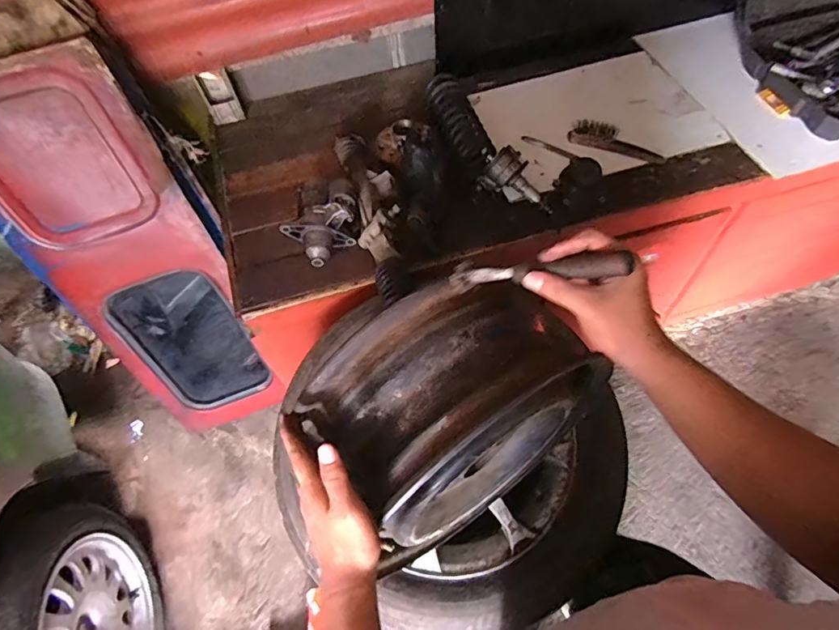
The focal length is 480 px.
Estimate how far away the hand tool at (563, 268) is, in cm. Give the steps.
Edge pixels: (452, 275), (637, 264)
Real size parallel to the image plane ≈ 16.5 cm
Size in the image = √((637 − 452)² + (275 − 264)²) = 185 px
Distance = focal length × real size / size in the image = 480 × 16.5 / 185 = 42.8 cm
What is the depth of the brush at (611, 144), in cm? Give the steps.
Edge pixels: (567, 133), (666, 159)
Real size parallel to the image plane ≈ 22.0 cm
Size in the image = √((666 − 567)² + (159 − 133)²) = 102 px
Distance = focal length × real size / size in the image = 480 × 22.0 / 102 = 103.5 cm
